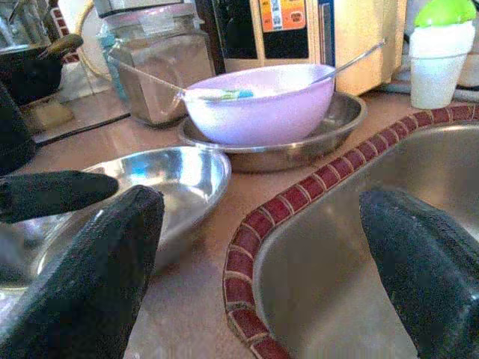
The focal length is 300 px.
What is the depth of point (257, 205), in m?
0.222
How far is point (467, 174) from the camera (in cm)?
31.4
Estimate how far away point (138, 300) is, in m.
0.076
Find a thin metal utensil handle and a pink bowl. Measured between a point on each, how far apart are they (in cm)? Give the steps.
Thin metal utensil handle: at (331, 75), depth ≈ 24.9 cm
Pink bowl: at (280, 119), depth ≈ 23.1 cm
Difference in the image plane ≈ 6.1 cm
Depth difference = 24.9 - 23.1 = 1.8 cm
Straight-line distance = √(difference in the image plane² + depth difference²) = √(6.1² + 1.8²) = 6.4 cm
